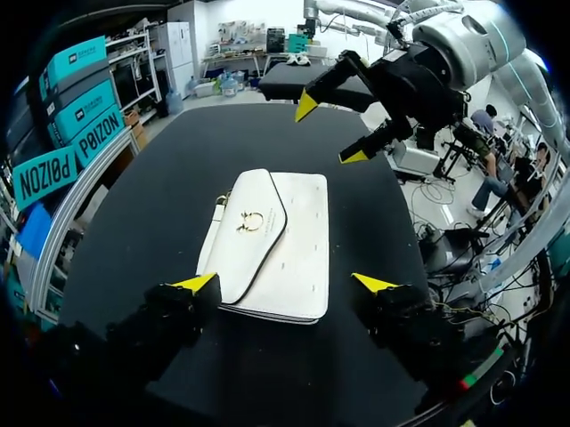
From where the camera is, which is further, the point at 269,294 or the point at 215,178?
the point at 215,178

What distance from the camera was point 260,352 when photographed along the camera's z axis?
0.175 metres

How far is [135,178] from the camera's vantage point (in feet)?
1.199

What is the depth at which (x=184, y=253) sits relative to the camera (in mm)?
252

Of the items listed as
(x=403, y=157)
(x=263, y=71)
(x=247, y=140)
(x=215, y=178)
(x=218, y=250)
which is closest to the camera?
(x=218, y=250)

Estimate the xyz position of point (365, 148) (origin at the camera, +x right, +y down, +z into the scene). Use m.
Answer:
(0.111, -0.088, 0.230)

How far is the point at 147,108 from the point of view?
2691 mm

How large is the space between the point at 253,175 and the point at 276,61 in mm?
4913

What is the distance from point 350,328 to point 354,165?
33.4 centimetres

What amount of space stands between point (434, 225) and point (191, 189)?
1834 mm

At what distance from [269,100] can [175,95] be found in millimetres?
3175

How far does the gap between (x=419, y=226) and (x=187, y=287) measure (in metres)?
1.730

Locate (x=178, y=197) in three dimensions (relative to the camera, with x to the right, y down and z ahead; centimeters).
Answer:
(-20.6, -2.9, 32.5)

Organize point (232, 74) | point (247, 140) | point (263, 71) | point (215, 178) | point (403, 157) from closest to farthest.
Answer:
point (215, 178) → point (247, 140) → point (403, 157) → point (232, 74) → point (263, 71)

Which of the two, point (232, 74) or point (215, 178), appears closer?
point (215, 178)

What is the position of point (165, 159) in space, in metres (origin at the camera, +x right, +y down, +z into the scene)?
(-0.313, -0.138, 0.409)

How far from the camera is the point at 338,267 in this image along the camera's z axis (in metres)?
0.249

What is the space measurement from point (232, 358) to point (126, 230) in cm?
30.0

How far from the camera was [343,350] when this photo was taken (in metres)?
0.175

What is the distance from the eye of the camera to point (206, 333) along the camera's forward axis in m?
0.184

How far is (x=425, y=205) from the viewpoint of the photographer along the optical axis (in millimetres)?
1474

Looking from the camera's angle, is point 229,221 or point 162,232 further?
point 162,232

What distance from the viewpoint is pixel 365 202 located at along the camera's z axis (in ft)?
1.073
